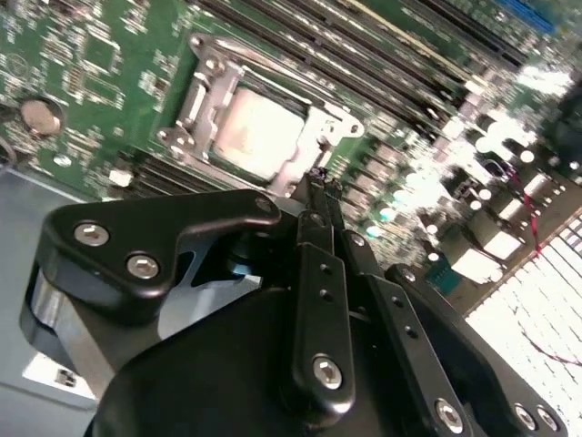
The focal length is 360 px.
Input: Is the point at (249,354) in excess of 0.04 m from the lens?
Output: Yes
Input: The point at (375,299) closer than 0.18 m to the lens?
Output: Yes
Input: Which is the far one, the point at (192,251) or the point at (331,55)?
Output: The point at (331,55)
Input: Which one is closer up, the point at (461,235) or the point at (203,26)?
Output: The point at (203,26)
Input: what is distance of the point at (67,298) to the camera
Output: About 0.069 m
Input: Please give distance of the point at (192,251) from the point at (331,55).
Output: About 0.135 m
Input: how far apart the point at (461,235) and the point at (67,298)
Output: About 0.212 m
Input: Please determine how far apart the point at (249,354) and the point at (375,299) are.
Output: About 0.038 m
